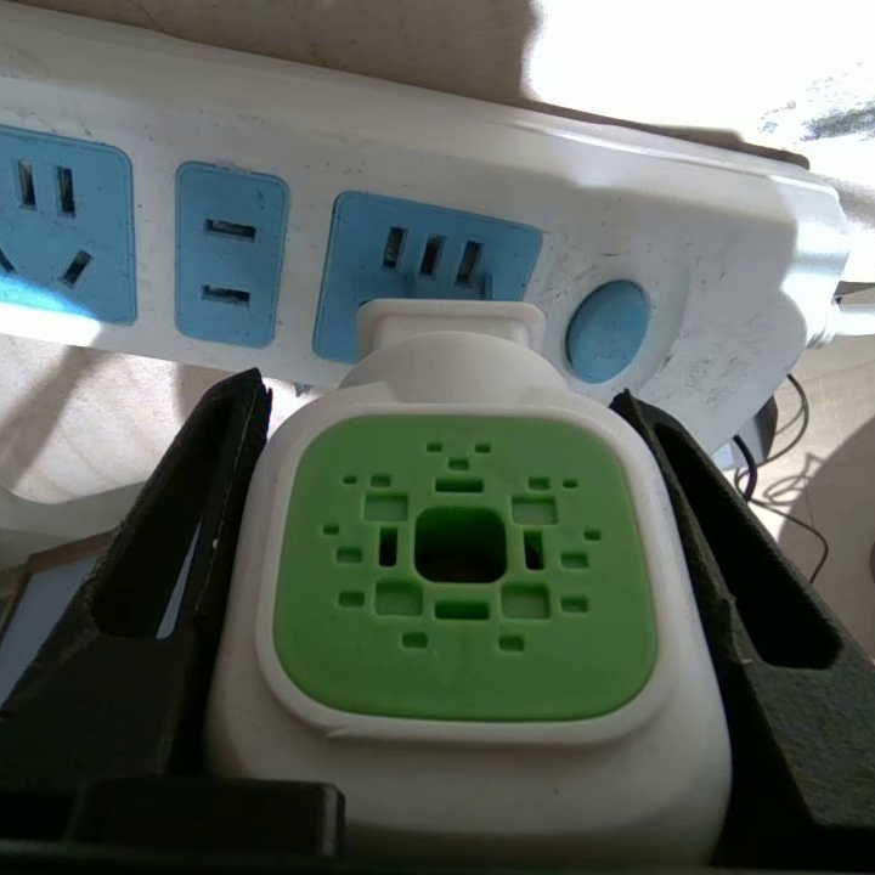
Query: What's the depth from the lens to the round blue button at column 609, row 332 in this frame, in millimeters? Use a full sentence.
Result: The round blue button at column 609, row 332 has a depth from the camera of 150 millimeters.
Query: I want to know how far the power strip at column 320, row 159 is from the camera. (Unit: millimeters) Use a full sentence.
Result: From where the picture was taken, the power strip at column 320, row 159 is about 132 millimeters away.
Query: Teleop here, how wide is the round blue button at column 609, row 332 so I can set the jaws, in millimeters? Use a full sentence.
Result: The breadth of the round blue button at column 609, row 332 is about 15 millimeters.
